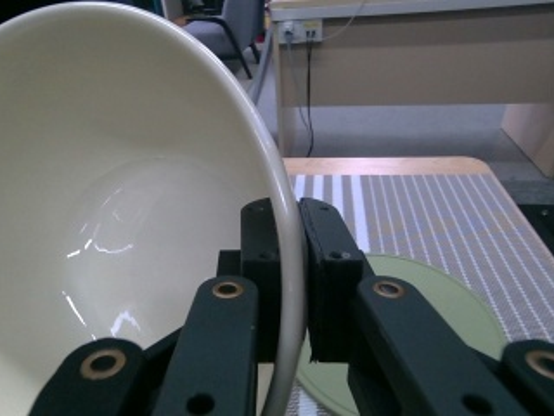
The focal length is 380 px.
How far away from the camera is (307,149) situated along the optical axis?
179.6 centimetres

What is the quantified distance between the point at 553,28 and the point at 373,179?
140.0 cm

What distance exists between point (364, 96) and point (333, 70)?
0.561ft

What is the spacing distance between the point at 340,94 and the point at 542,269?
135.7 cm

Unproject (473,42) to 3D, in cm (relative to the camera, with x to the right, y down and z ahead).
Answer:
(73.0, -61.7, 143.8)

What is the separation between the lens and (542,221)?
1.43 meters

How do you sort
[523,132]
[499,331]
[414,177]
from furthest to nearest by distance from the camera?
[523,132] > [414,177] > [499,331]

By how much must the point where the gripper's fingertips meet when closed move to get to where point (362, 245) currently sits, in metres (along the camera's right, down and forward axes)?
(0.080, 0.030, 0.258)

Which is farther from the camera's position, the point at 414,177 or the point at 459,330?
the point at 414,177

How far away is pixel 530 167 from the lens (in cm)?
179.7

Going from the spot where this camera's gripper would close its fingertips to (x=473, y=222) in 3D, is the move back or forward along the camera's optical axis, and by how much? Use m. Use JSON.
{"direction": "forward", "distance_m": 0.279}

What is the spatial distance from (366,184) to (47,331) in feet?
1.25

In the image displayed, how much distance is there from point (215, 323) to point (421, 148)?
83.47 inches

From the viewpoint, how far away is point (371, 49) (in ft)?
4.84

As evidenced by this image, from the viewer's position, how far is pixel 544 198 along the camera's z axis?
1.59 meters

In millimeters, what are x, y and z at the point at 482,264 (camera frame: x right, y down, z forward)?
(180, 50, 342)

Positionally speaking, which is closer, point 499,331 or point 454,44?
point 499,331

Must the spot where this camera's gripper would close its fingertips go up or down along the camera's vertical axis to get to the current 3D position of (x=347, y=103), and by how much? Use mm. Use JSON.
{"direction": "up", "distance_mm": 448}

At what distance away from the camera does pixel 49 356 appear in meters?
0.15

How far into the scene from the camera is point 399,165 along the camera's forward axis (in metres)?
0.50

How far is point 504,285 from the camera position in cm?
32.0

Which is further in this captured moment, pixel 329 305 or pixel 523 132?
pixel 523 132

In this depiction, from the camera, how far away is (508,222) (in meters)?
0.39

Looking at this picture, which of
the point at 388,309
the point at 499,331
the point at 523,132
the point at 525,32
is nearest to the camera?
the point at 388,309

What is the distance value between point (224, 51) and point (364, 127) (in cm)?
156.1

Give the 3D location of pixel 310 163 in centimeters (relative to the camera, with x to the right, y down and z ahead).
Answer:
(4.5, -6.0, 51.9)

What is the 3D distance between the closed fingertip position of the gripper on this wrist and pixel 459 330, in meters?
0.23
